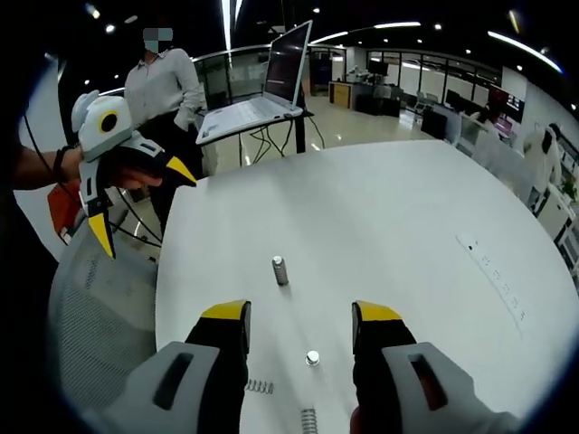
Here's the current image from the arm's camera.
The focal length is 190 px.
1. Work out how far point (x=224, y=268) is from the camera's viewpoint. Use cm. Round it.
Roughly 28 cm from the viewpoint.
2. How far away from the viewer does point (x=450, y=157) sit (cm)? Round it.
The depth is 58 cm.
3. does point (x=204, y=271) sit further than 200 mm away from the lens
yes
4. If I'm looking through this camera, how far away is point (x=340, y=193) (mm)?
I'd estimate 410 mm.
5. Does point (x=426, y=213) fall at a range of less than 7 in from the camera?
no
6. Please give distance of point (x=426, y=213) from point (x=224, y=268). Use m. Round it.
Just about 0.41 m.
